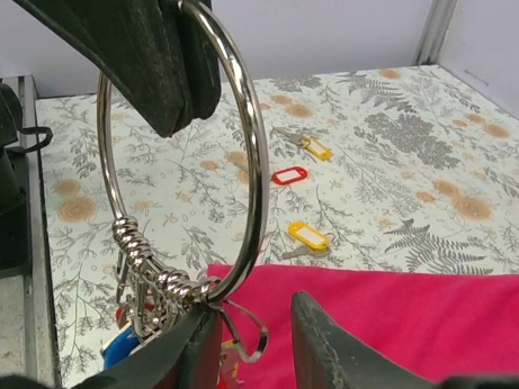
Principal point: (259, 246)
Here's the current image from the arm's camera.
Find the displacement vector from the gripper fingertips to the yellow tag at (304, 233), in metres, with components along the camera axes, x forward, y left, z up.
0.312, -0.048, 0.033
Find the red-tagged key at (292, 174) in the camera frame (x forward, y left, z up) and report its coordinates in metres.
0.535, -0.040, 0.087
